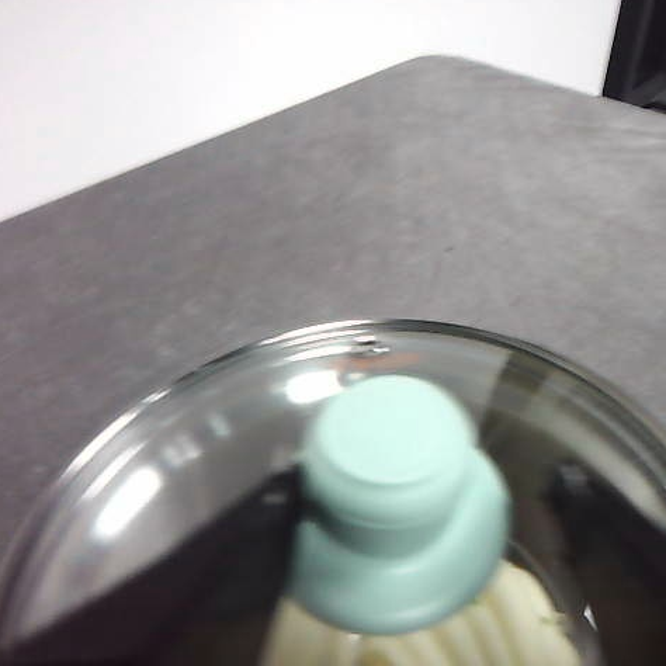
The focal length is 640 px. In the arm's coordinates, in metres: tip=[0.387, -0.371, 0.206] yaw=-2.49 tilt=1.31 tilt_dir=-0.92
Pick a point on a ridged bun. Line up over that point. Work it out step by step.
Ridged bun: at (433, 642)
Where the gripper would land: (434, 483)
Offset right in the image ≈ -0.001 m
Offset up in the image ≈ -0.007 m
Image right, in the arm's axes = (cos(yaw), sin(yaw)) = (cos(-2.49), sin(-2.49)) = (-0.795, -0.606)
Image up, in the arm's axes = (-sin(yaw), cos(yaw)) = (0.606, -0.795)
Move = offset right × image right + offset up × image up = -0.001 × (-0.795, -0.606) + (-0.007) × (0.606, -0.795) = (-0.003, 0.006) m
New position = tip + move = (0.387, -0.371) + (-0.003, 0.006) = (0.384, -0.365) m
Distance to move = √((-0.003)² + 0.006²) = 0.007 m
Lined up before moving (within 0.02 m)? 0.007 < 0.02, so yes
